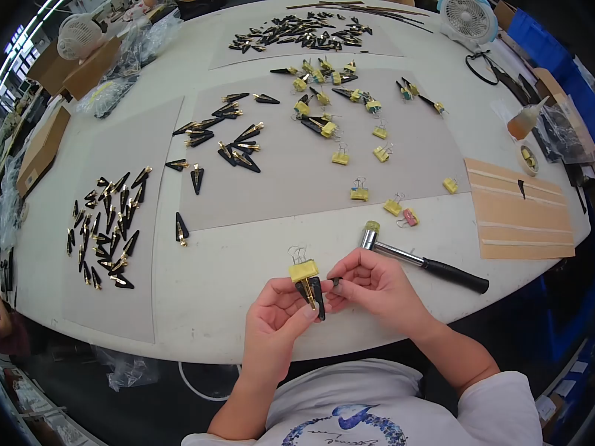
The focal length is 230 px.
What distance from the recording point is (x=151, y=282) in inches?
12.53

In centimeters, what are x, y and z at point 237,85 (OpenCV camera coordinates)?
(-14.0, -31.7, 45.0)

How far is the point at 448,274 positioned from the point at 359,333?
0.162m

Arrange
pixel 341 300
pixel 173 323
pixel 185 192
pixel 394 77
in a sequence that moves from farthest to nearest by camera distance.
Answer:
pixel 394 77 → pixel 185 192 → pixel 173 323 → pixel 341 300

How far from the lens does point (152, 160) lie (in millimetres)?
403

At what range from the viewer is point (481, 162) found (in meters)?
0.357

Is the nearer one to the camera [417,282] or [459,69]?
[417,282]

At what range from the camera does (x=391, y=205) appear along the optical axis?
329mm

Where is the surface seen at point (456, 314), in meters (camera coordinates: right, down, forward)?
(0.247, 0.143, 0.273)

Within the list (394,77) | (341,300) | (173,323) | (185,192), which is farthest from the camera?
(394,77)

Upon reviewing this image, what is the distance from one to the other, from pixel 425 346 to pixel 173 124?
0.620 metres

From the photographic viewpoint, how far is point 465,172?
35.2 centimetres

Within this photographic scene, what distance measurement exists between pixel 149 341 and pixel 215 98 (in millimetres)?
504

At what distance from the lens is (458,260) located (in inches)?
11.92

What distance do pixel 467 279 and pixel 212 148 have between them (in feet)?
1.634

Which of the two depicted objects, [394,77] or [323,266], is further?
[394,77]

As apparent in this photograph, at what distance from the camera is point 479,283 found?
0.275 metres

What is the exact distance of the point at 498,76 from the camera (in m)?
0.454

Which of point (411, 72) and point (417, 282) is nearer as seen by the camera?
point (417, 282)

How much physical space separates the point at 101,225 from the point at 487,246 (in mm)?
759

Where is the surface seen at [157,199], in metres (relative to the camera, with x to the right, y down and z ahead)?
(-0.261, -0.045, 0.369)

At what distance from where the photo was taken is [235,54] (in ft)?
1.638

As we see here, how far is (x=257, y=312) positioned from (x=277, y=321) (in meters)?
0.032
